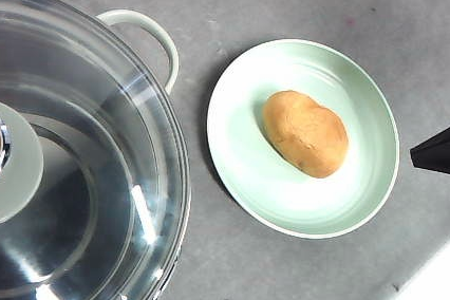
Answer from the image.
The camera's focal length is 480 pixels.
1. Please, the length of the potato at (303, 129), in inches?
I'd say 3.7 inches.
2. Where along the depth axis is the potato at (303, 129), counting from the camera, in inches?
Estimated at 17.8 inches.
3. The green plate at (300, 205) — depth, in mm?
Depth: 481 millimetres.
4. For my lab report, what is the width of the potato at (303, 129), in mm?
Around 61 millimetres across.
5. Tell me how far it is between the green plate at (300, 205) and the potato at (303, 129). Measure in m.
Around 0.078 metres, point to point.
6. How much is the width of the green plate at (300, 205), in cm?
I'd put it at 20.5 centimetres.
